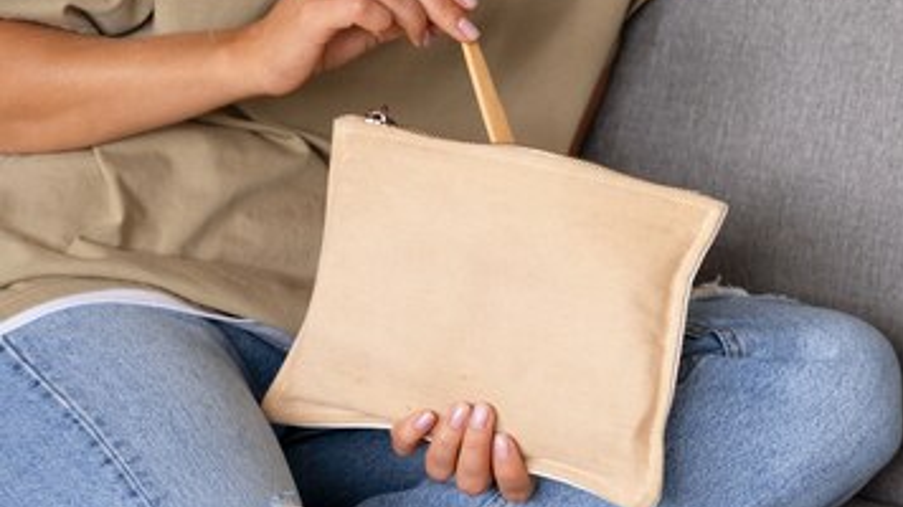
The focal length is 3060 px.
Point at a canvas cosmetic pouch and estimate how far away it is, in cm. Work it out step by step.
Pixel: (498, 302)
Opposite edges: (320, 252), (675, 348)
Apparent size = √((675 − 320)² + (348 − 252)²) = 368 px
True size ≈ 20.9 cm
Distance from the camera = focal length × true size ÷ apparent size = 3060 × 20.9 ÷ 368 = 173.8 cm
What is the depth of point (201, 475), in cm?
165.3
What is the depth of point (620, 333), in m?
1.733
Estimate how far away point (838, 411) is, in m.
1.880
